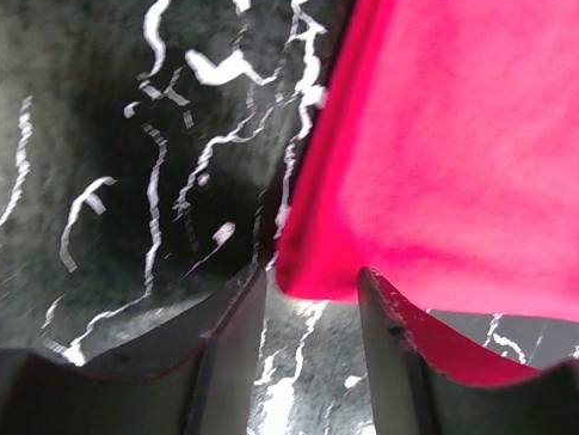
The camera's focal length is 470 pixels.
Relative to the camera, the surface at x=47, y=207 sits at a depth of twelve centimetres.
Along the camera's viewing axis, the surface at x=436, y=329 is nine centimetres out.
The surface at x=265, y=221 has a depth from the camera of fifteen centimetres.
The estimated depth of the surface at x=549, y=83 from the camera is sixteen centimetres.
